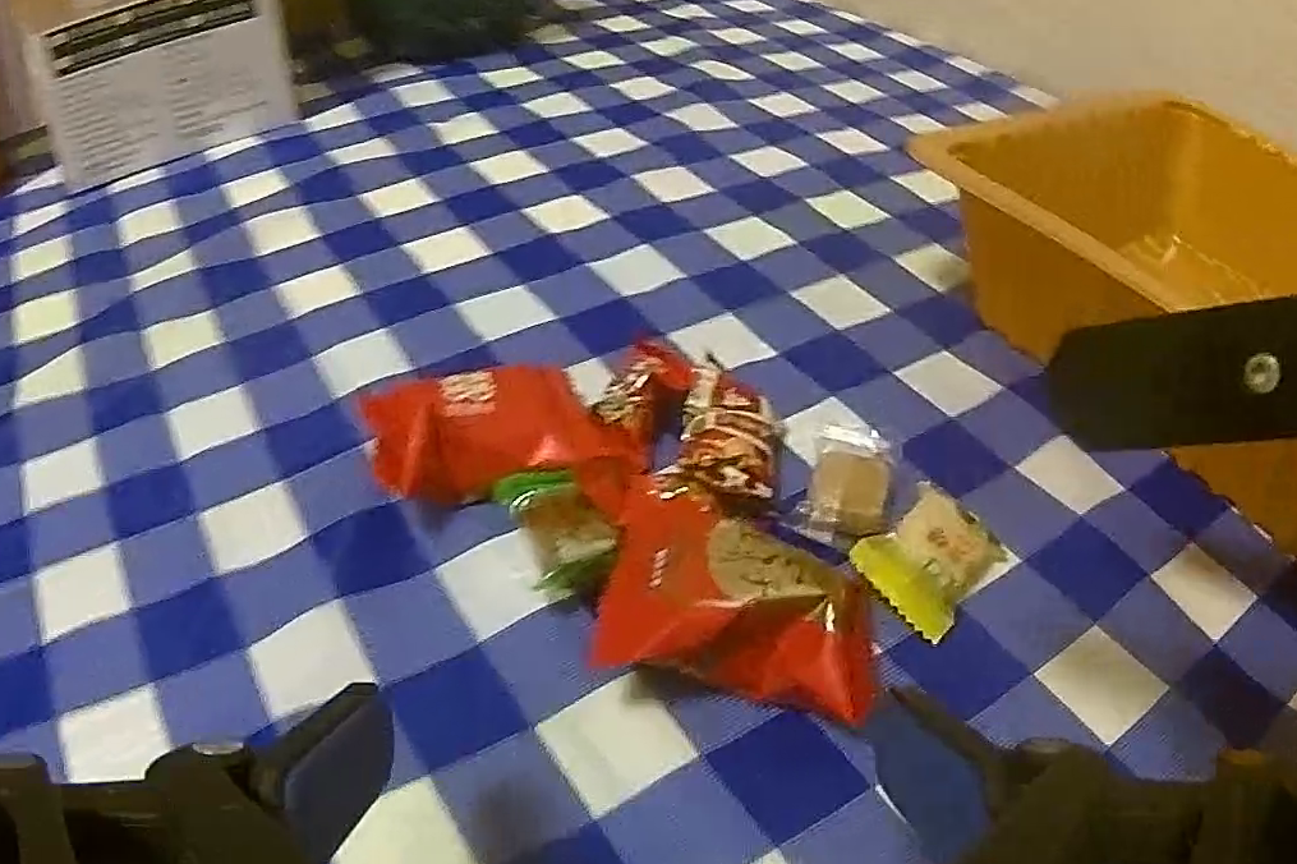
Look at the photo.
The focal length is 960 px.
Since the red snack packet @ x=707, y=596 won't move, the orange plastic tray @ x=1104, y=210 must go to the left in the image to meet it.
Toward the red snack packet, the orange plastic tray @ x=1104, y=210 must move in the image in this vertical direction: down.
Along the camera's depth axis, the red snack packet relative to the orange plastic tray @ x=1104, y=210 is closer.
